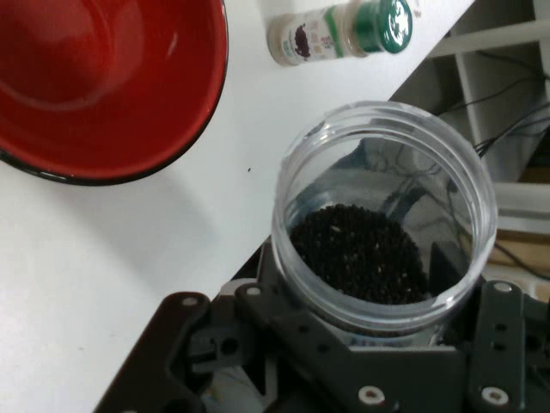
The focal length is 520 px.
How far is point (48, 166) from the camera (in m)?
0.232
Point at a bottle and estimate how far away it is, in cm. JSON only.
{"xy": [357, 27], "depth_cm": 34.1}
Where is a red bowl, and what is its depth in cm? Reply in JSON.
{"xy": [112, 83], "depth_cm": 30.6}
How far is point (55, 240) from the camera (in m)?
0.300
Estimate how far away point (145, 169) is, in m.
0.265
